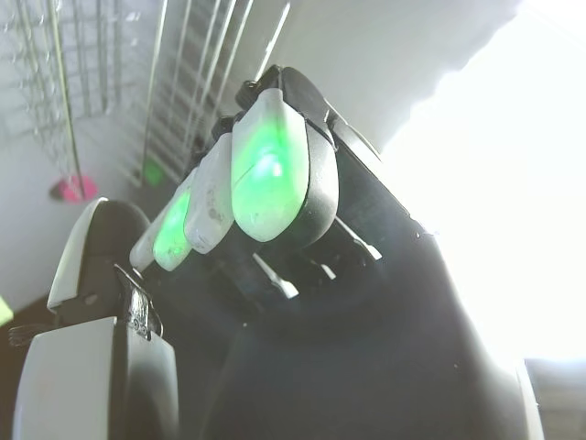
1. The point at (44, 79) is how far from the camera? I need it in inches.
10.2 in
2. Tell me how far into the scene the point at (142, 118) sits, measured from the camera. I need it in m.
0.379 m
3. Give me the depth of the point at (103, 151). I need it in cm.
37.6 cm
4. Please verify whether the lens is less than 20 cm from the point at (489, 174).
No
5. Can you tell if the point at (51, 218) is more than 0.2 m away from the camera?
Yes
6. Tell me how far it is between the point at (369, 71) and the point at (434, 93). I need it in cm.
8.1 cm
